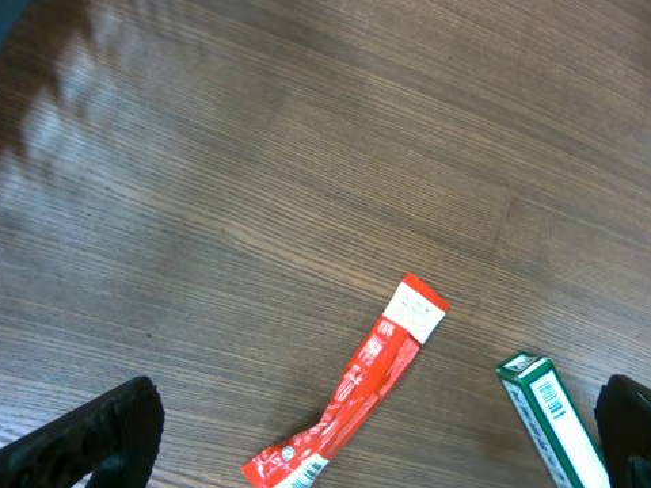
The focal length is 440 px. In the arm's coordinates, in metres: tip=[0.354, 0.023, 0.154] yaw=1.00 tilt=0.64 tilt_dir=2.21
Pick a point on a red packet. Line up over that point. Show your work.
Red packet: pixel (286, 466)
Spot straight below the gripper: (304, 340)
Gap right in the picture ~ -0.009 m
Gap up in the picture ~ -0.066 m
Picture right, in the arm's axes = (cos(yaw), sin(yaw)) = (cos(1.00), sin(1.00)) = (0.540, 0.841)
Picture up, in the arm's axes = (-sin(yaw), cos(yaw)) = (-0.841, 0.540)
Move = gap right * picture right + gap up * picture up = -0.009 * (0.540, 0.841) + (-0.066) * (-0.841, 0.540) = (0.051, -0.043) m
Goal = tip + move = (0.354, 0.023) + (0.051, -0.043) = (0.405, -0.020) m
Length of the move = sqrt(0.051**2 + (-0.043)**2) = 0.067 m
Lined up before the move (within 0.02 m)? 0.067 >= 0.02, so no
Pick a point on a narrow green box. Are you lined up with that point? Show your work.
Narrow green box: pixel (533, 385)
Spot straight below the gripper: (304, 340)
Gap right in the picture ~ 0.128 m
Gap up in the picture ~ -0.024 m
Picture right, in the arm's axes = (cos(yaw), sin(yaw)) = (cos(1.00), sin(1.00)) = (0.540, 0.841)
Picture up, in the arm's axes = (-sin(yaw), cos(yaw)) = (-0.841, 0.540)
Move = gap right * picture right + gap up * picture up = 0.128 * (0.540, 0.841) + (-0.024) * (-0.841, 0.540) = (0.089, 0.095) m
Goal = tip + move = (0.354, 0.023) + (0.089, 0.095) = (0.443, 0.118) m
Length of the move = sqrt(0.089**2 + 0.095**2) = 0.130 m
Lined up (within 0.02 m)? 0.130 >= 0.02, so no
